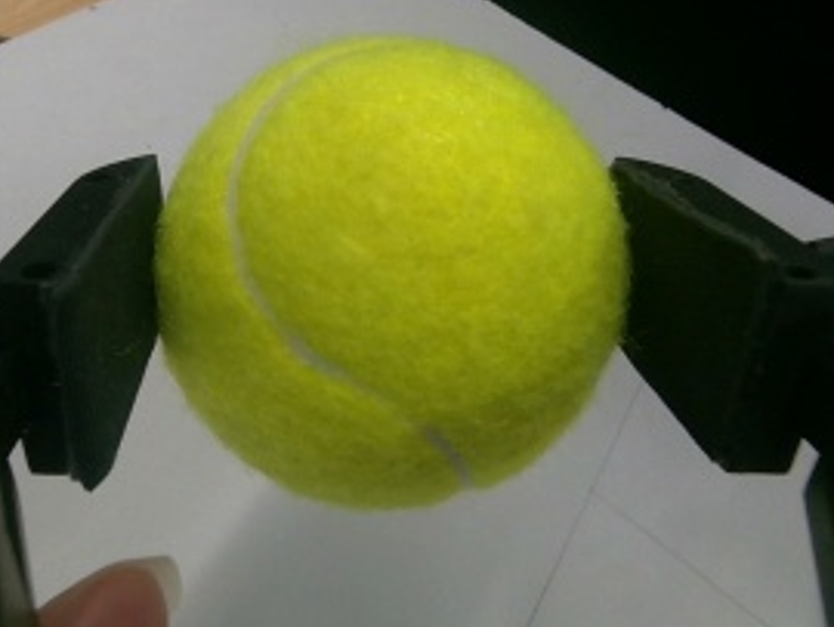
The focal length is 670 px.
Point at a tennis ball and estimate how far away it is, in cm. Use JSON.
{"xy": [393, 270], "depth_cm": 8.5}
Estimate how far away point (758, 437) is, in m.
0.084
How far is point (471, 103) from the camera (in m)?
0.092
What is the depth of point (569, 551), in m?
0.215
